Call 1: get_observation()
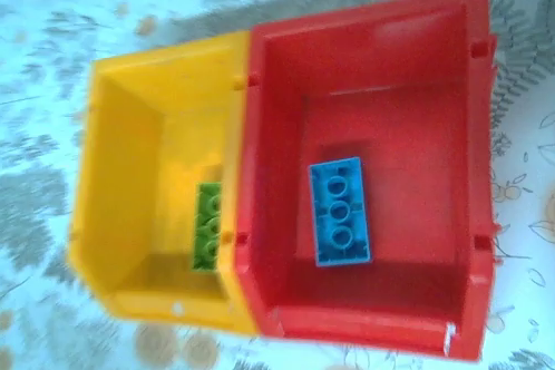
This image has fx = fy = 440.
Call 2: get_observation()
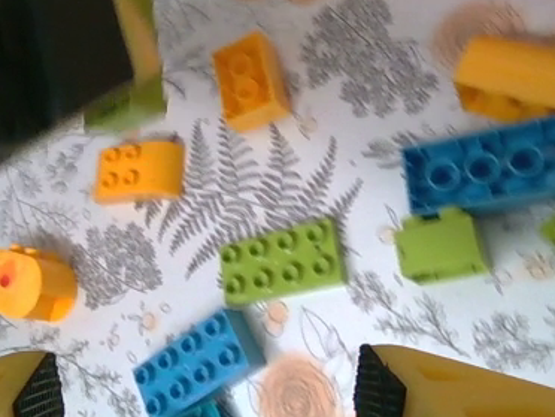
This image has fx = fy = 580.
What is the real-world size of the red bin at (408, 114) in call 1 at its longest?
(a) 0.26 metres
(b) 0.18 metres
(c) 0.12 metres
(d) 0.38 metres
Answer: (b) 0.18 metres
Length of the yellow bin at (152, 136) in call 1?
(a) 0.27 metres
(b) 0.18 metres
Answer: (b) 0.18 metres
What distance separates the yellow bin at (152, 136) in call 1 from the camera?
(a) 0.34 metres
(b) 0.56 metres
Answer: (a) 0.34 metres
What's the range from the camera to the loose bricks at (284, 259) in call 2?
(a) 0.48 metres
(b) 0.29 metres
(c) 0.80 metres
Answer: (b) 0.29 metres
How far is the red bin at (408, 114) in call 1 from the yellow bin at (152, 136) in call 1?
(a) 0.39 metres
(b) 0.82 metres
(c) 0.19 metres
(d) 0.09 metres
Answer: (c) 0.19 metres
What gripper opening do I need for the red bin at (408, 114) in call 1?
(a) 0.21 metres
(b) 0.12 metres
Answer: (b) 0.12 metres
